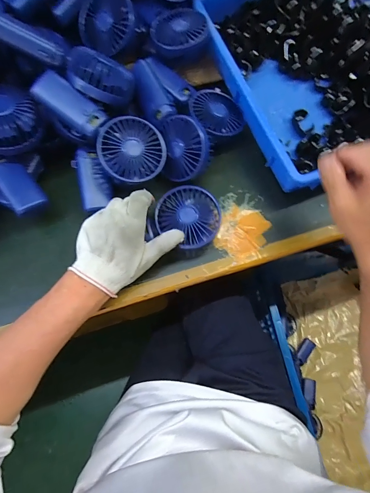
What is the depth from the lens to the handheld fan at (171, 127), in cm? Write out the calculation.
Edges: (143, 59), (186, 182)
Actual span parallel to the image plane ≈ 18.9 cm
Span in the image = sqrt((186 - 143)^2 + (182 - 59)^2) = 130 px
Focal length ≈ 290 px
Distance = focal length * actual span / span in the image = 290 * 18.9 / 130 = 42.2 cm
